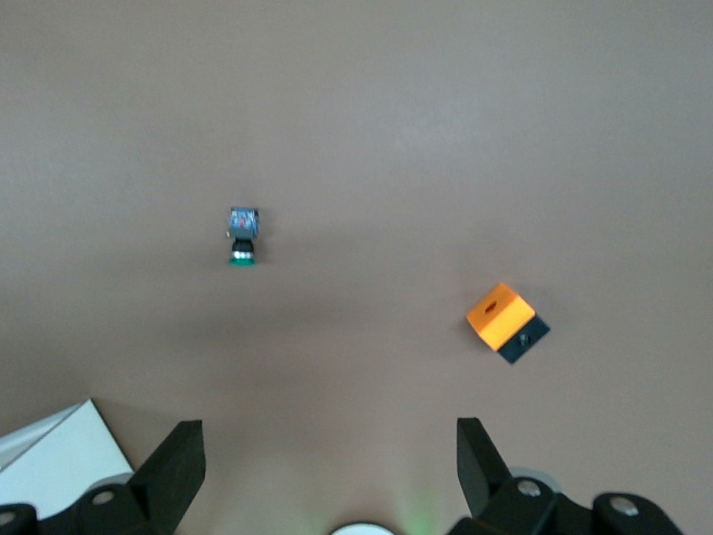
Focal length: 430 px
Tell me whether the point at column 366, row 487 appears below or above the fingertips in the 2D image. In the 2D image, the point at column 366, row 487 is below the fingertips.
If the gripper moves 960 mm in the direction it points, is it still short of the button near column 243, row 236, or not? No
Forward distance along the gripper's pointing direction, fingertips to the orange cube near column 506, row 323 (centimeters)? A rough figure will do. Estimated 38 cm.
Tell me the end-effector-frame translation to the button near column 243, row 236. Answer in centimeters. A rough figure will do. Shift 14 cm left, 5 cm up and 42 cm forward.
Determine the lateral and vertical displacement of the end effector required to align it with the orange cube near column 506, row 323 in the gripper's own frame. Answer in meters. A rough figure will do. Move 0.20 m right and 0.05 m down.
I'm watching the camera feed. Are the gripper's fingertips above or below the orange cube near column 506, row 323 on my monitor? In the picture, the gripper's fingertips are below the orange cube near column 506, row 323.
